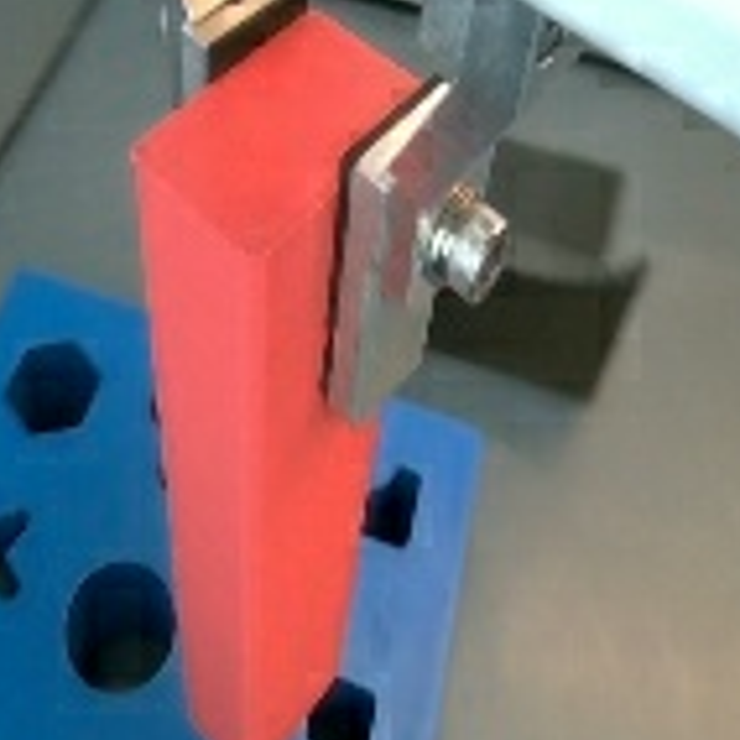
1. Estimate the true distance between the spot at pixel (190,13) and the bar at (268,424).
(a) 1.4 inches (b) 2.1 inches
(b) 2.1 inches
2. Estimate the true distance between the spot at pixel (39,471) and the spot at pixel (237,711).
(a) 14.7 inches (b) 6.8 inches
(b) 6.8 inches
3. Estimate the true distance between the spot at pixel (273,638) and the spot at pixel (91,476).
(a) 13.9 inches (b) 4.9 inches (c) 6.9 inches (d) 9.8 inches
(c) 6.9 inches
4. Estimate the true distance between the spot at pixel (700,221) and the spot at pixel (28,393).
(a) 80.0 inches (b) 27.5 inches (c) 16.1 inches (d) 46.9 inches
(c) 16.1 inches
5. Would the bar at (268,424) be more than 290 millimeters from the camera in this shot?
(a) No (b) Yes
(a) No
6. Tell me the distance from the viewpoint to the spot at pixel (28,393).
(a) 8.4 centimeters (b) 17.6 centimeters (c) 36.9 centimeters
(c) 36.9 centimeters
